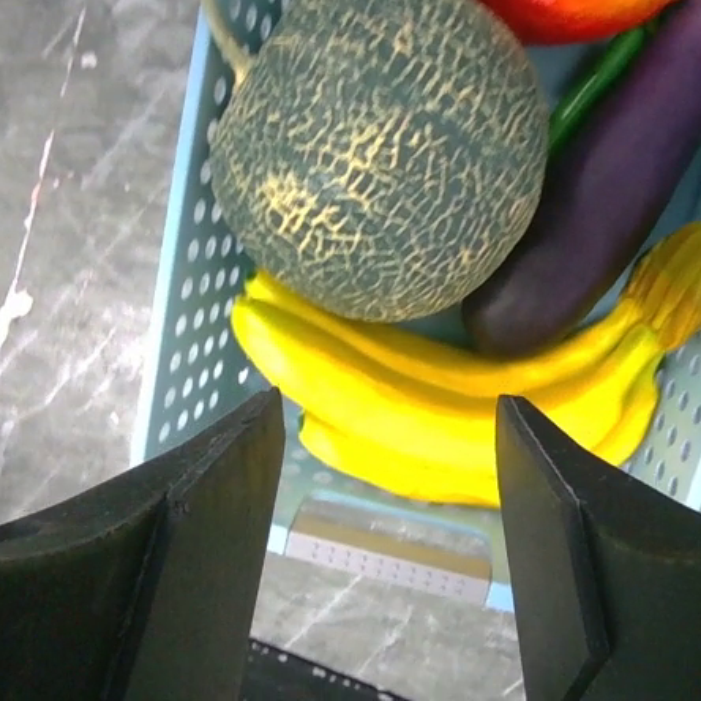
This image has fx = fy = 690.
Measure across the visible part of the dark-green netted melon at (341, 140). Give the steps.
Actual size ≈ 10.6 cm
Edge pixels: (218, 123), (543, 168)
Size in the image = √((543 − 218)² + (168 − 123)²) = 328 px
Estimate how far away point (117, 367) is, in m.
0.346
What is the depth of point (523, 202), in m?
0.224
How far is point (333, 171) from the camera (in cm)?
19.6
